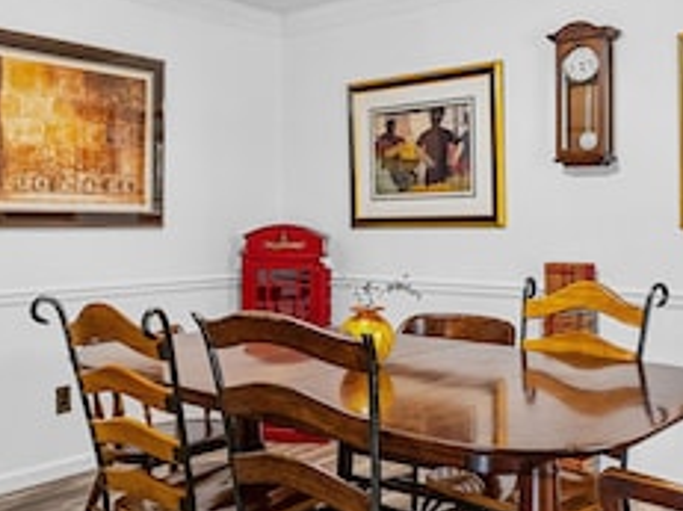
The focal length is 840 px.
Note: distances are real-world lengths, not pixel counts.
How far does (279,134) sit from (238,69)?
492 mm

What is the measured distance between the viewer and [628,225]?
12.5 ft

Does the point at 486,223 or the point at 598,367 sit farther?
the point at 486,223

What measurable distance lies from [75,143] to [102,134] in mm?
155

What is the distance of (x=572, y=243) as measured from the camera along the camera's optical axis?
397 centimetres

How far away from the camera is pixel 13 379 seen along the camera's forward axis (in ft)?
12.4

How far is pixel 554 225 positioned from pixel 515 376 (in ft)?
6.19

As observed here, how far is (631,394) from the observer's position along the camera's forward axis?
80.1 inches

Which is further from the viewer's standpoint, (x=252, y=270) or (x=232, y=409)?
(x=252, y=270)

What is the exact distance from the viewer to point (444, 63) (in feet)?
14.3

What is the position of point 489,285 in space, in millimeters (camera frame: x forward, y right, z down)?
(4274, 737, 142)

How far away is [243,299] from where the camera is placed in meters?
4.69

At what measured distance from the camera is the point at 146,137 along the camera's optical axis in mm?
4297

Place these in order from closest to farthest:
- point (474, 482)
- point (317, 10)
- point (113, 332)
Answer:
point (113, 332), point (474, 482), point (317, 10)

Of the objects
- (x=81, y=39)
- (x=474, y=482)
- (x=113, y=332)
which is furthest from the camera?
(x=81, y=39)

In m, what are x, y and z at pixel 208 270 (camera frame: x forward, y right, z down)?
(4.71, -0.75, 0.08)

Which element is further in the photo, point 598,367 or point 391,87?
point 391,87

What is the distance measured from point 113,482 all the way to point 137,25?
109 inches

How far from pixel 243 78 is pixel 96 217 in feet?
4.27

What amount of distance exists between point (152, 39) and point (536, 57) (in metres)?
1.94

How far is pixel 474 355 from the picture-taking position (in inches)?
102

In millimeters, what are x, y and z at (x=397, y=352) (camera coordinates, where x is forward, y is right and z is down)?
(2651, 171, 301)

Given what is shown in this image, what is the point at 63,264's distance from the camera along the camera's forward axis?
3.98m
